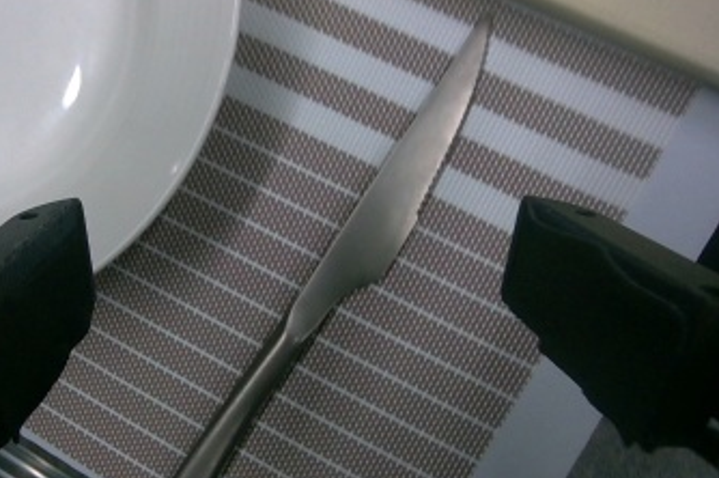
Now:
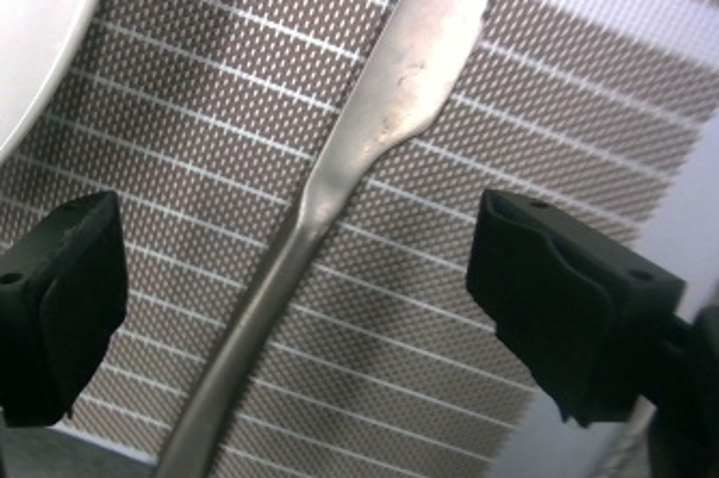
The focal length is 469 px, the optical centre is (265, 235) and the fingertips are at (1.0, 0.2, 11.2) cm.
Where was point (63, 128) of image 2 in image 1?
[136, 245]
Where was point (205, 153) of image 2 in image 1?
[228, 276]
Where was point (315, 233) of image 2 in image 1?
[296, 341]
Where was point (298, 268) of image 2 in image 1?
[282, 365]
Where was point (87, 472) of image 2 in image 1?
out of view
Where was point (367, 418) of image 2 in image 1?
out of view
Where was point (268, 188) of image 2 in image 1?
[268, 305]
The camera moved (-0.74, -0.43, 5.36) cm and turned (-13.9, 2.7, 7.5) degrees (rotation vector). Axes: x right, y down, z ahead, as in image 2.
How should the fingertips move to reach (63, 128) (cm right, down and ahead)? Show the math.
In image 1: (136, 245)
Lens distortion: small
Without the rotation = (136, 245) rotated by (13.9, -2.7, -7.5) degrees = (104, 148)
Parallax in x = 104 - 63 = 41 px
Pixels from centre = 104 - 265 = -161 px
Depth = (focal length · move right - pixels from centre · move ahead) / parallax = (469 · (-0.74) - (-161) · 5.36) / 41 = (-347.06 - (-862.96)) / 41 = 515.9 / 41 = 12.6 cm
Right of the camera = (x - centre x) · depth / focal length = (63 - 265) · 12.6 / 469 = -5.4 cm
Down from the camera = (y - centre y) · depth / focal length = (128 - 235) · 12.6 / 469 = -2.9 cm
Offset = (right, down, depth) - fingertips = (-5.4, -2.9, 12.6) - (1.0, 0.2, 11.2) = (-6.4, -3.1, 1.4) cm
Between the fingers? no
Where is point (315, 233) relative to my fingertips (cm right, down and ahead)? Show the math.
In image 1: (296, 341)
Lens distortion: small
Without the rotation = (296, 341) rotated by (13.9, -2.7, -7.5) degrees = (279, 222)
Parallax in x = 279 - 315 = -36 px
Pixels from centre = 279 - 265 = 14 px
Depth = (focal length · move right - pixels from centre · move ahead) / parallax = (469 · (-0.74) - 14 · 5.36) / (-36) = (-347.06 - 75.04) / (-36) = -422.1 / (-36) = 11.7 cm
Right of the camera = (x - centre x) · depth / focal length = (315 - 265) · 11.7 / 469 = 1.2 cm
Down from the camera = (y - centre y) · depth / focal length = (233 - 235) · 11.7 / 469 = 0.0 cm
Offset = (right, down, depth) - fingertips = (1.2, 0.0, 11.7) - (1.0, 0.2, 11.2) = (0.2, -0.2, 0.5) cm
Between the fingers? maybe
